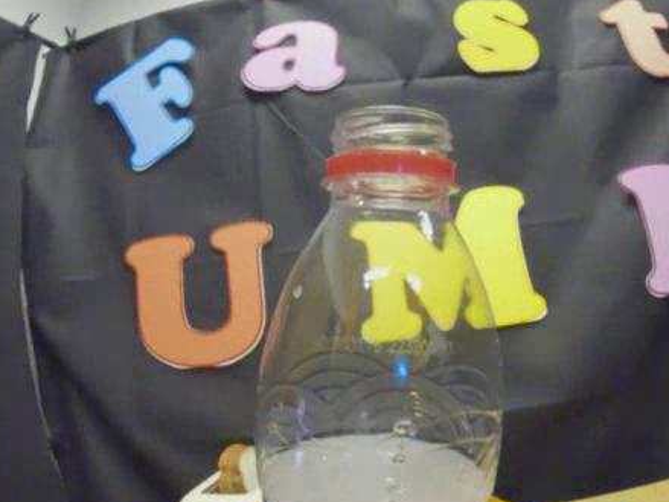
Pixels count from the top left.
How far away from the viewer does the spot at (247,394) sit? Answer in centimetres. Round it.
87 centimetres.
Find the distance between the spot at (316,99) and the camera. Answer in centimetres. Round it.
105 centimetres.
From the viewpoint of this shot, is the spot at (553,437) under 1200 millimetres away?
Yes.
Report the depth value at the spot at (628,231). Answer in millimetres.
865 millimetres.
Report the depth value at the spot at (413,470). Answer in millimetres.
90 millimetres.
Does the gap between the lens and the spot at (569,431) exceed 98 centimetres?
No.
